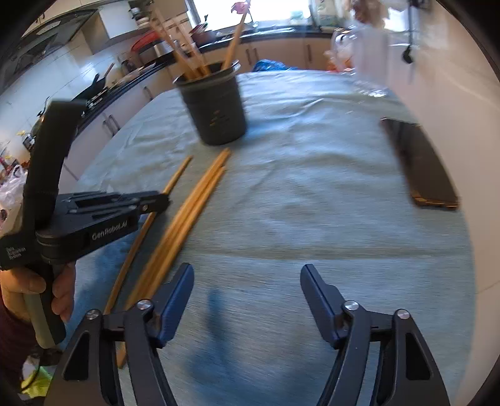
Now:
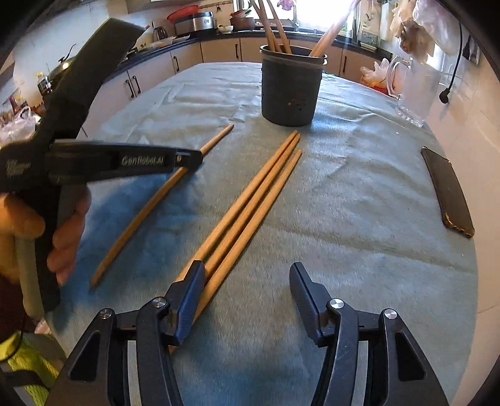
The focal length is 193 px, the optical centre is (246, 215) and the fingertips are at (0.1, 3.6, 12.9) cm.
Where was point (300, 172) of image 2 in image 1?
[223, 191]
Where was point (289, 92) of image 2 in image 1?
[210, 113]
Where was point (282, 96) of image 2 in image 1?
[203, 120]
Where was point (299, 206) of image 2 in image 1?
[218, 227]
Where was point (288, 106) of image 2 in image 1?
[211, 126]
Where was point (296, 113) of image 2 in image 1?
[224, 130]
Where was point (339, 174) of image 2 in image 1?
[265, 181]
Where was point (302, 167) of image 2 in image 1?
[225, 185]
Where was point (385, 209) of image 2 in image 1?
[318, 207]
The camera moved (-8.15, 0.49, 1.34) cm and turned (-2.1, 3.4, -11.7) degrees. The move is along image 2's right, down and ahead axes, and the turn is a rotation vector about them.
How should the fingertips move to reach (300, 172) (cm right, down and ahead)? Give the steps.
In image 1: (223, 191)
Lens distortion: small
Without the rotation = (223, 191) rotated by (2.1, -3.4, 11.7) degrees = (217, 178)
Disparity in x = 217 − 300 = -83 px
Pixels from centre = 217 − 246 = -29 px
Depth = (focal length × move right − pixels from centre × move ahead) ÷ disparity = (193 × (-8.15) − (-29) × 1.34) ÷ (-83) = (-1572.95 − (-38.86)) ÷ (-83) = -1534.09 ÷ (-83) = 18.5 cm
Right of the camera ≈ 5.3 cm
Down from the camera ≈ -4.3 cm
From the fingertips = (right, down, depth) − fingertips = (5.3, -4.3, 18.5) − (0.1, 3.6, 12.9) = (5.2, -7.9, 5.6) cm
Would the fingertips close on that exact spot? no
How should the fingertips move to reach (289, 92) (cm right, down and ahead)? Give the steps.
In image 1: (210, 113)
Lens distortion: too large to triangulate
Depth ≈ 18.6 cm
Right of the camera ≈ 5.0 cm
Down from the camera ≈ -14.3 cm
From the fingertips = (right, down, depth) − fingertips = (5.0, -14.3, 18.6) − (0.1, 3.6, 12.9) = (4.9, -17.9, 5.7) cm
Would the fingertips close on that exact spot? no
